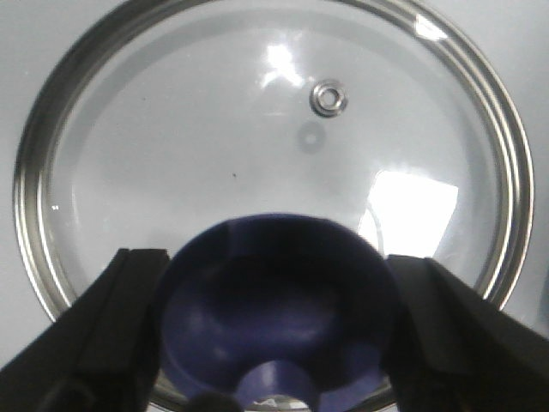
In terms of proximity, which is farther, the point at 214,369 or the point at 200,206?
the point at 200,206

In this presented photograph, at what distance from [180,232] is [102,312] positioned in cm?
6.2

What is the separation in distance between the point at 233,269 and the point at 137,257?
1.24 inches

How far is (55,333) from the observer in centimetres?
9.1

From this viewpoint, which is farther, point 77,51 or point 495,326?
point 77,51

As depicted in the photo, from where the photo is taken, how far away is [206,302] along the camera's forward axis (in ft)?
0.36

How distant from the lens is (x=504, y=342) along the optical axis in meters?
0.09

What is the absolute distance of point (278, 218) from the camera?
106mm

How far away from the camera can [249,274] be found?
108 mm

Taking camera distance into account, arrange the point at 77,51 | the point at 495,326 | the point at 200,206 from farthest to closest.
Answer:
the point at 200,206 → the point at 77,51 → the point at 495,326

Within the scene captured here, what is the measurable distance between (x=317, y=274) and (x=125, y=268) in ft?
0.17

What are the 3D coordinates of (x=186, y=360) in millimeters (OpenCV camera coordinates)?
(-23, 44, 108)

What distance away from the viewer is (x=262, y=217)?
0.11m

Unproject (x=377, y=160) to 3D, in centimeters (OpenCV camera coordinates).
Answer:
(3.7, -0.9, 15.0)

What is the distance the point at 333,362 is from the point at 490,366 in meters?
0.04

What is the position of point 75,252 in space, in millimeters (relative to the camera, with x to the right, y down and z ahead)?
(-75, 25, 159)

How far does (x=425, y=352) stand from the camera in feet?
0.31

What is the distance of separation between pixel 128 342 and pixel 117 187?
7.3 cm

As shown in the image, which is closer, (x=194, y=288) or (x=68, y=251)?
(x=194, y=288)

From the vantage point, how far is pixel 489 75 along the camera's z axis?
0.444 feet

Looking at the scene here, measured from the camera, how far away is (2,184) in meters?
0.15

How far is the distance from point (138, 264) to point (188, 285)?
0.02m

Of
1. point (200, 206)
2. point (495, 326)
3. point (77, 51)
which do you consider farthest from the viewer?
point (200, 206)
